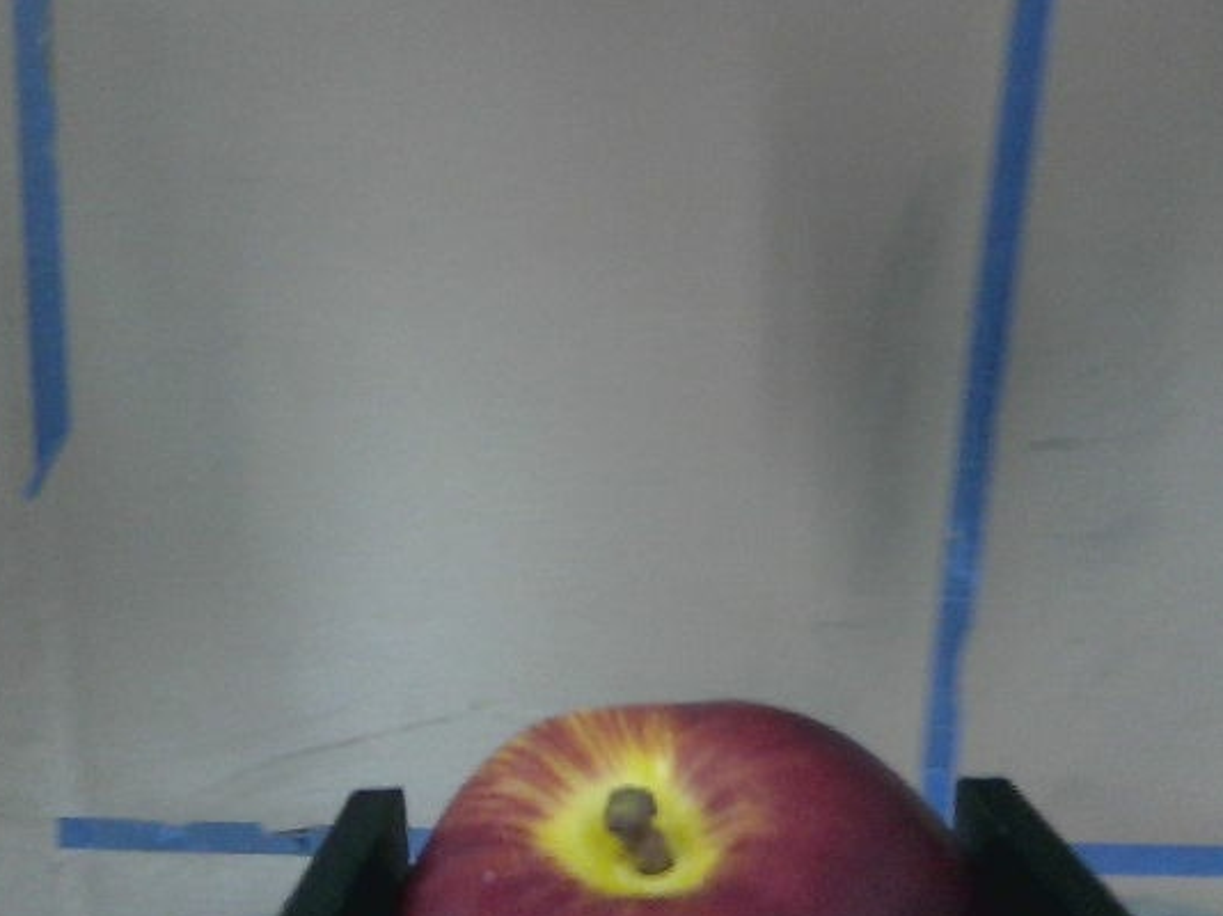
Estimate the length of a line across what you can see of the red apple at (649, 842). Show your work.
True size ≈ 6.9 cm
Edge pixels: (429, 842), (953, 842)
Size in the image = 953 - 429 = 524 px
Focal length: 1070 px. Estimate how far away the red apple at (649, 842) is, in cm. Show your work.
Distance = focal length · true size / size in the image = 1070 · 6.9 / 524 = 14.1 cm
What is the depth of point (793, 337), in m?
0.302
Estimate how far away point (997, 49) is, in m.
0.284
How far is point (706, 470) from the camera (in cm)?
31.1
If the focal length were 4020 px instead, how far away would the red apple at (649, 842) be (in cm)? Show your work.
Distance = focal length · true size / size in the image = 4020 · 6.9 / 524 = 52.9 cm
